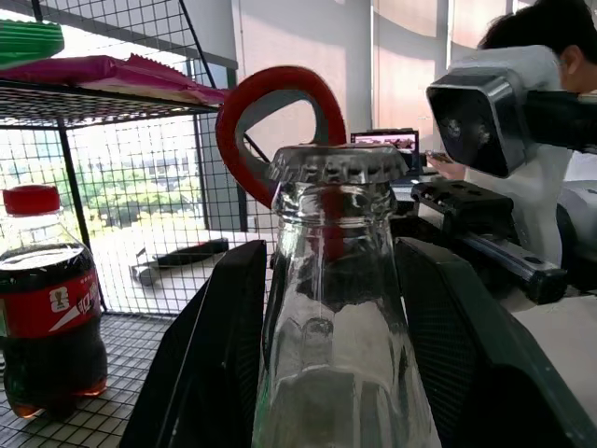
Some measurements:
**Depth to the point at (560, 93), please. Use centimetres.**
Close to 12.1 cm.

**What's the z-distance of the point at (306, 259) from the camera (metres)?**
That's 0.091 m.

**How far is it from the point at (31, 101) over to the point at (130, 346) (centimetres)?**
I get 21.6 cm.

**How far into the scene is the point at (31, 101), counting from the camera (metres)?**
Estimated at 0.217 m.

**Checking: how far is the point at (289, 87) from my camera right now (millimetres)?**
I'd estimate 97 mm.

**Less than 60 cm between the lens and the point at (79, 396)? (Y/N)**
Y

